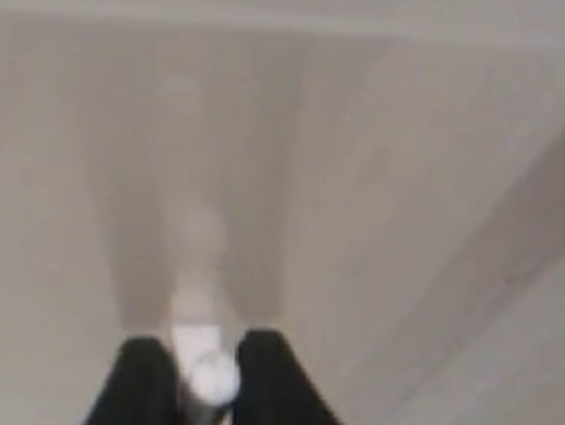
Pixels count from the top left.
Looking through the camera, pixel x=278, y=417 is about 94 mm away.
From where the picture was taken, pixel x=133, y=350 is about 113 mm away.
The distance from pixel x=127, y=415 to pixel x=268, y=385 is 14 mm.
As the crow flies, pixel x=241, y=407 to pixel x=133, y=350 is 18 mm.
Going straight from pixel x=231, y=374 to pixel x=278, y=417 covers 12 mm.
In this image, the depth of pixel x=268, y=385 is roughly 100 mm.
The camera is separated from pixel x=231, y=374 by 104 mm.
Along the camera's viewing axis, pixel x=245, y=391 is 100 mm out.
